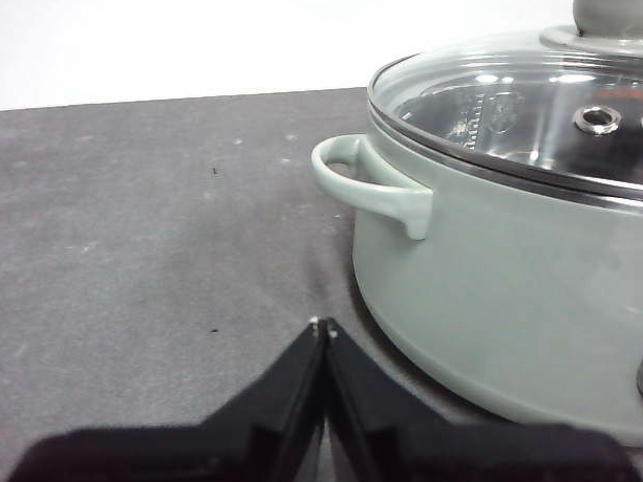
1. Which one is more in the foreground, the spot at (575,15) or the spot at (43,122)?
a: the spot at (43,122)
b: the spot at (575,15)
b
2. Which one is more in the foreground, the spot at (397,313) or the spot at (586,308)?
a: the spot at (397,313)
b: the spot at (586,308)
b
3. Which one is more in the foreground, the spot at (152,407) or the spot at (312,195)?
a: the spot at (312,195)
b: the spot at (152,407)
b
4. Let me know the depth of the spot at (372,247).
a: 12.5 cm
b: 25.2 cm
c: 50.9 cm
b
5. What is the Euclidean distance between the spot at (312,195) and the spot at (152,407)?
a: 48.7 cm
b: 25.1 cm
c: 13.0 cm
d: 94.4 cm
b
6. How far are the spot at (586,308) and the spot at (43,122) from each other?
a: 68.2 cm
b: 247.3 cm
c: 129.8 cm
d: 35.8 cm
a
